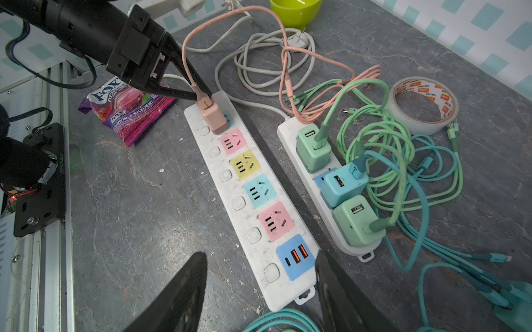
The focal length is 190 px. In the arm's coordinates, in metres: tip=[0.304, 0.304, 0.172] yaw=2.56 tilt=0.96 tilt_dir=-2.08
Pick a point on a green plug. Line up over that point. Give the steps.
Green plug: at (313, 147)
Going straight down, the gripper lands at: (273, 267)
Error right in the image ≈ 0.049 m
Error up in the image ≈ 0.113 m
Image right, in the arm's axes = (cos(yaw), sin(yaw)) = (cos(2.56), sin(2.56)) = (-0.836, 0.549)
Image up, in the arm's axes = (-sin(yaw), cos(yaw)) = (-0.549, -0.836)
Move = error right × image right + error up × image up = 0.049 × (-0.836, 0.549) + 0.113 × (-0.549, -0.836) = (-0.103, -0.068) m
Goal = tip + move = (0.304, 0.304) + (-0.103, -0.068) = (0.201, 0.236) m
Length of the move = √((-0.103)² + (-0.068)²) = 0.123 m
Lined up before moving (within 0.02 m)? 0.123 ≥ 0.02, so no
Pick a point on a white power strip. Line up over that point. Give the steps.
White power strip: at (278, 242)
Going straight down, the gripper lands at: (273, 267)
Error right in the image ≈ 0.006 m
Error up in the image ≈ 0.024 m
Image right, in the arm's axes = (cos(yaw), sin(yaw)) = (cos(2.56), sin(2.56)) = (-0.836, 0.549)
Image up, in the arm's axes = (-sin(yaw), cos(yaw)) = (-0.549, -0.836)
Move = error right × image right + error up × image up = 0.006 × (-0.836, 0.549) + 0.024 × (-0.549, -0.836) = (-0.018, -0.017) m
Goal = tip + move = (0.304, 0.304) + (-0.018, -0.017) = (0.286, 0.287) m
Length of the move = √((-0.018)² + (-0.017)²) = 0.025 m
Lined up before moving (within 0.02 m)? 0.025 ≥ 0.02, so no
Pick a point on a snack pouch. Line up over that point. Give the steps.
Snack pouch: at (126, 109)
Going straight down, the gripper lands at: (273, 267)
Error right in the image ≈ -0.258 m
Error up in the image ≈ 0.229 m
Image right, in the arm's axes = (cos(yaw), sin(yaw)) = (cos(2.56), sin(2.56)) = (-0.836, 0.549)
Image up, in the arm's axes = (-sin(yaw), cos(yaw)) = (-0.549, -0.836)
Move = error right × image right + error up × image up = -0.258 × (-0.836, 0.549) + 0.229 × (-0.549, -0.836) = (0.090, -0.333) m
Goal = tip + move = (0.304, 0.304) + (0.090, -0.333) = (0.394, -0.029) m
Length of the move = √(0.090² + (-0.333)²) = 0.345 m
Lined up before moving (within 0.02 m)? 0.345 ≥ 0.02, so no
